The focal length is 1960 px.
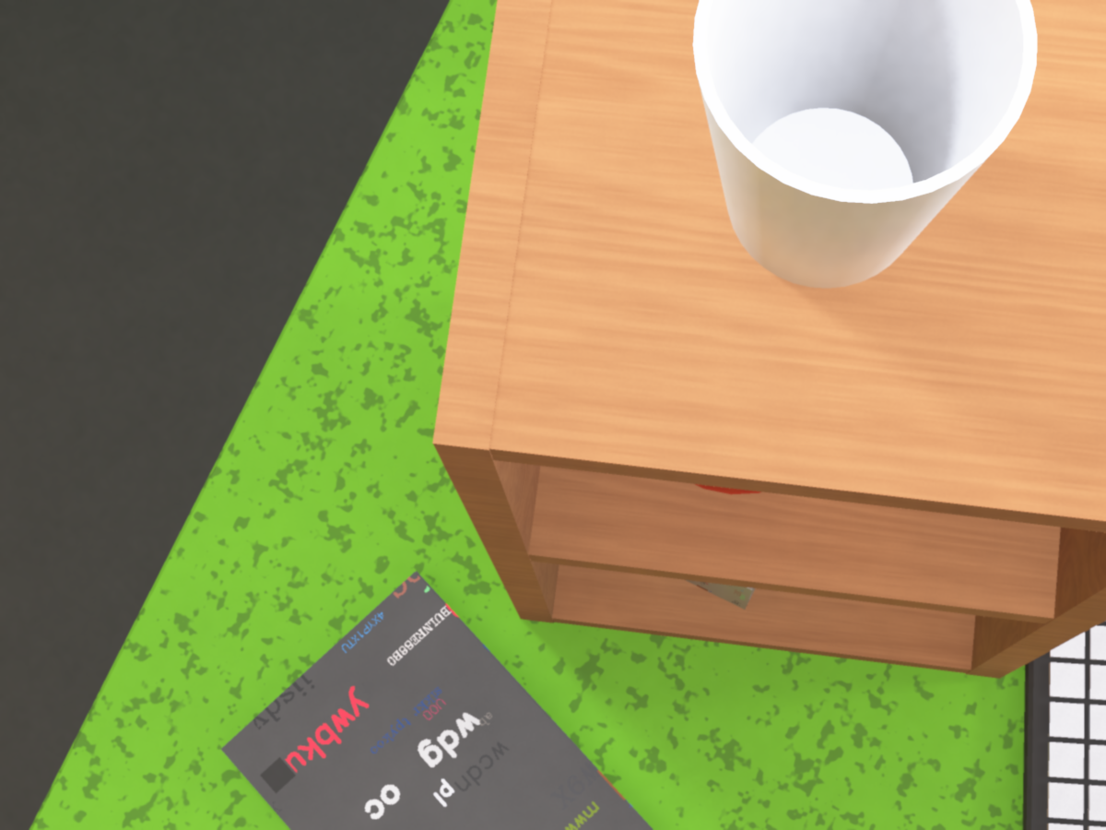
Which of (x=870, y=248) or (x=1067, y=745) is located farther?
(x=1067, y=745)

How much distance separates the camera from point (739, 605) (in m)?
0.948

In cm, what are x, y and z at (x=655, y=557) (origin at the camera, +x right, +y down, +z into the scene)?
(4.0, 5.6, 76.4)

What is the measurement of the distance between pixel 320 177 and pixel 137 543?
0.353 m

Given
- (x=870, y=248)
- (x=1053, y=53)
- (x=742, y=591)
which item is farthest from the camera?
(x=742, y=591)

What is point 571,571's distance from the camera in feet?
3.159

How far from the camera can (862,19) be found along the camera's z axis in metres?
0.540

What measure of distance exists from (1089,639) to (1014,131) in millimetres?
423

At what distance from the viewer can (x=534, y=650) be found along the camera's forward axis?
3.188 ft

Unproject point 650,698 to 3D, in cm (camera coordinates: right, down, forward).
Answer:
(4.8, 14.0, 96.4)

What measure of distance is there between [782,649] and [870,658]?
0.043 m

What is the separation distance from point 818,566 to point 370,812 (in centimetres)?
29.6

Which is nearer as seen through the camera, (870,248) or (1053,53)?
(870,248)

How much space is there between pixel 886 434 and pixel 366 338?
0.485 metres

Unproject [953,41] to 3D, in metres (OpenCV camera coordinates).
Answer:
(0.107, -0.099, 0.522)

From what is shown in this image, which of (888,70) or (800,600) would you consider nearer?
(888,70)

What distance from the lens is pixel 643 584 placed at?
960 mm

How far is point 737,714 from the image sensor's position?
3.150ft

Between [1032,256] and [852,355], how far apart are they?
6.2cm

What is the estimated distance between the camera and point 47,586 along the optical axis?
5.373ft

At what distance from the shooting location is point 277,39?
1.740m

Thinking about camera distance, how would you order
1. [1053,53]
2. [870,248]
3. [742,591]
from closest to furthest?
[870,248] < [1053,53] < [742,591]

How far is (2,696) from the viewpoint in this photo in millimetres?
1618
